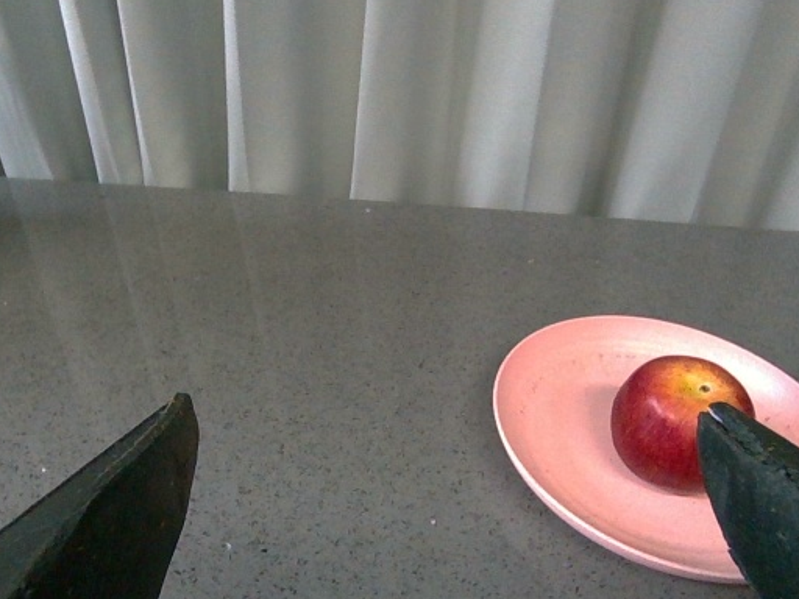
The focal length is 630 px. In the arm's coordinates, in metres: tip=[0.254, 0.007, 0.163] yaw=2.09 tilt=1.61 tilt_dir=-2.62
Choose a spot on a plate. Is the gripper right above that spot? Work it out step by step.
Plate: at (557, 423)
Spot straight below the gripper: below the picture
Gap right in the picture ≈ 0.118 m
Gap up in the picture ≈ 0.256 m
Picture right, in the arm's axes = (cos(yaw), sin(yaw)) = (cos(2.09), sin(2.09)) = (-0.496, 0.868)
Picture up, in the arm's axes = (-sin(yaw), cos(yaw)) = (-0.868, -0.496)
Move = gap right × picture right + gap up × picture up = 0.118 × (-0.496, 0.868) + 0.256 × (-0.868, -0.496) = (-0.281, -0.025) m
New position = tip + move = (0.254, 0.007) + (-0.281, -0.025) = (-0.027, -0.018) m
Distance to move = √((-0.281)² + (-0.025)²) = 0.282 m
Lined up (within 0.02 m)? 0.282 ≥ 0.02, so no
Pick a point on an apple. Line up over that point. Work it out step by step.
Apple: at (667, 412)
Spot straight below the gripper: below the picture
Gap right in the picture ≈ 0.159 m
Gap up in the picture ≈ 0.202 m
Picture right, in the arm's axes = (cos(yaw), sin(yaw)) = (cos(2.09), sin(2.09)) = (-0.496, 0.868)
Picture up, in the arm's axes = (-sin(yaw), cos(yaw)) = (-0.868, -0.496)
Move = gap right × picture right + gap up × picture up = 0.159 × (-0.496, 0.868) + 0.202 × (-0.868, -0.496) = (-0.254, 0.038) m
New position = tip + move = (0.254, 0.007) + (-0.254, 0.038) = (0.000, 0.045) m
Distance to move = √((-0.254)² + 0.038²) = 0.257 m
Lined up to begin with (within 0.02 m)? 0.257 ≥ 0.02, so no
